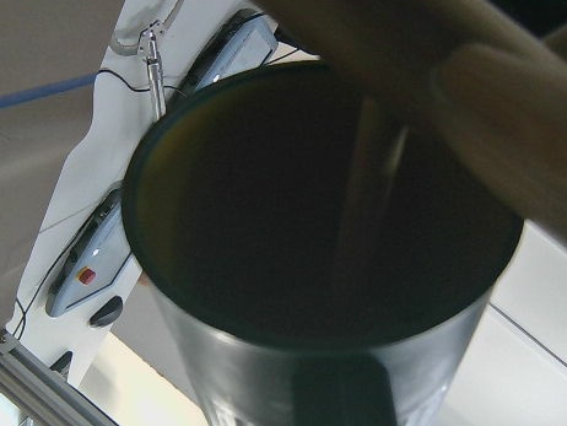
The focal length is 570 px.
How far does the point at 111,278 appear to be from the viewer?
47.57 inches

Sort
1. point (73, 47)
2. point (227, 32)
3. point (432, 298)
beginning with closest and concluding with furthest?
point (432, 298) < point (73, 47) < point (227, 32)

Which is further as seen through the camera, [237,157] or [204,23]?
[204,23]

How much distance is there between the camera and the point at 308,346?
102mm

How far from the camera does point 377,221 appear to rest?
0.15 m

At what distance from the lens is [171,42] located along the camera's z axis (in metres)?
0.80

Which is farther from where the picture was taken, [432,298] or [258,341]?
[432,298]

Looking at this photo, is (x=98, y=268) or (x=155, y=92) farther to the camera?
(x=98, y=268)

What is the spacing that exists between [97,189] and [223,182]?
31.88 inches

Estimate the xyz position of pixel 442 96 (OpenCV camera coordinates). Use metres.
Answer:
(0.030, -0.022, 0.109)

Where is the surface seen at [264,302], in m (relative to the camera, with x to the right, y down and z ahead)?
(-0.006, 0.028, 0.180)

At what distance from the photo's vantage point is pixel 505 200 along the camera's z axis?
117 millimetres

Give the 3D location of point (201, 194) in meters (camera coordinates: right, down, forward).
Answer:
(-0.023, -0.005, 0.160)

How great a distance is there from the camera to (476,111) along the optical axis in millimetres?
105

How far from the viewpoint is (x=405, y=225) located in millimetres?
162

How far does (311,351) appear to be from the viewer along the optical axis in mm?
101

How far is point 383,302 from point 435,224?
0.101 feet

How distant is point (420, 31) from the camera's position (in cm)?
10.7

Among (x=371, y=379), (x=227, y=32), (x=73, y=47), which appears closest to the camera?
(x=371, y=379)

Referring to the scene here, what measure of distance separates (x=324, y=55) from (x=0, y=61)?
32.1 centimetres

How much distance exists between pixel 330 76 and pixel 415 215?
0.146 feet

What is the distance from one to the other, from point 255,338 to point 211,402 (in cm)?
3.9

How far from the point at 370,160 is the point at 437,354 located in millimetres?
49
